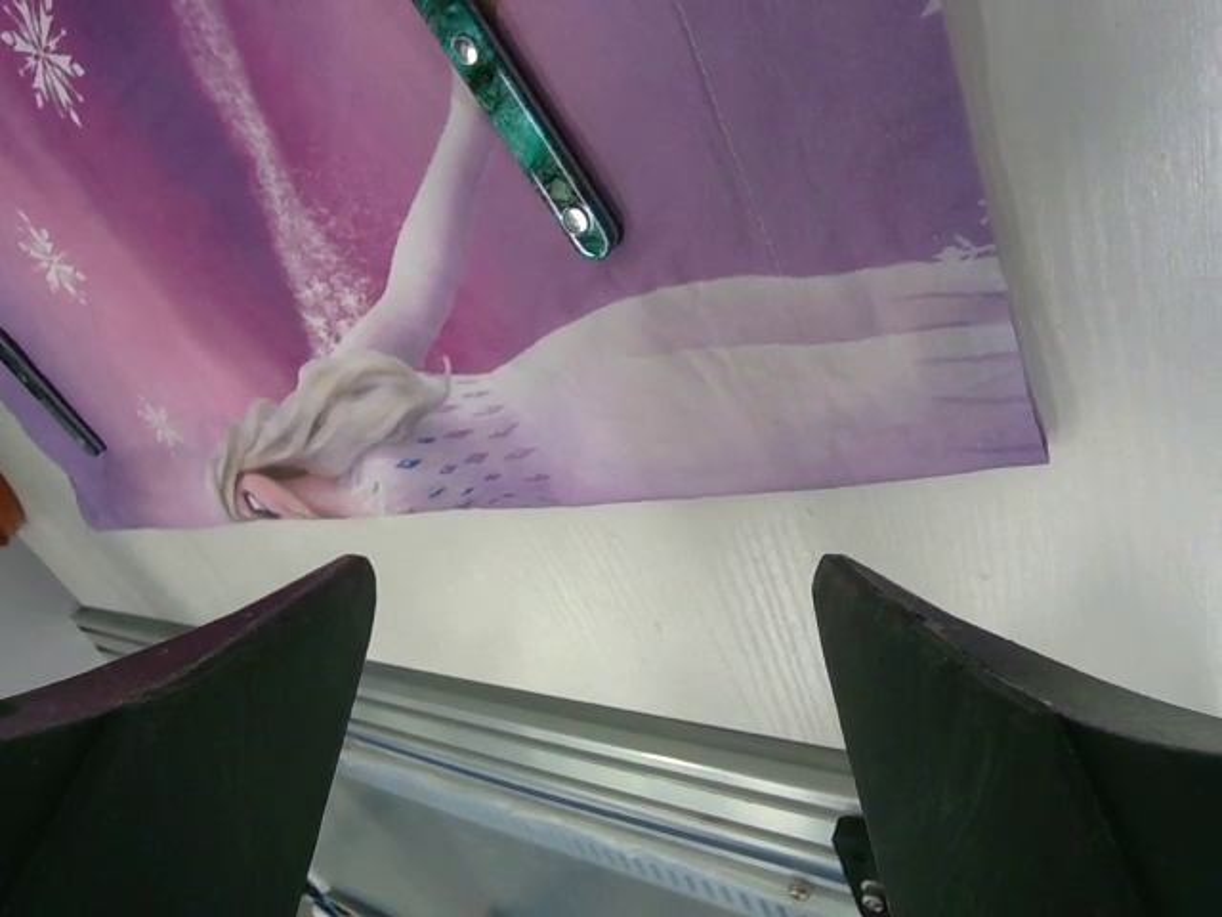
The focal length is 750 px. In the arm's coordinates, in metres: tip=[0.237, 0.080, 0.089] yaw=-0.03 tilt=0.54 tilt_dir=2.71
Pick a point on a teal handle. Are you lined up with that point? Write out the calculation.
Teal handle: pixel (506, 90)
Where the gripper would land: (731, 386)
Offset right in the picture ≈ -0.061 m
Offset up in the picture ≈ 0.067 m
Picture right, in the arm's axes = (cos(yaw), sin(yaw)) = (cos(-0.03), sin(-0.03)) = (1.000, -0.030)
Picture up, in the arm's axes = (-sin(yaw), cos(yaw)) = (0.030, 1.000)
Move = offset right × picture right + offset up × picture up = -0.061 × (1.000, -0.030) + 0.067 × (0.030, 1.000) = (-0.059, 0.069) m
Goal = tip + move = (0.237, 0.080) + (-0.059, 0.069) = (0.178, 0.149) m
Distance to move = √((-0.059)² + 0.069²) = 0.091 m
Lined up (within 0.02 m)? 0.091 ≥ 0.02, so no
